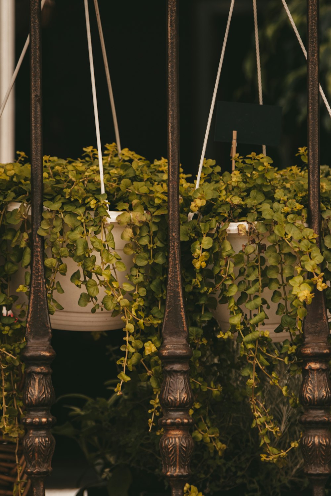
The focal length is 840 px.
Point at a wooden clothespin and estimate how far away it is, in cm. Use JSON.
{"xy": [233, 148], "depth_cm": 136.9}
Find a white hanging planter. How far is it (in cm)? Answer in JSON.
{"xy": [73, 292], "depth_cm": 125.3}
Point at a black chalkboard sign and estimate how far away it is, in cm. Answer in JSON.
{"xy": [248, 123], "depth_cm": 132.8}
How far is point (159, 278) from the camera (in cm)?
119.3
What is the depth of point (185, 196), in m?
1.228
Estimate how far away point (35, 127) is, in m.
1.151
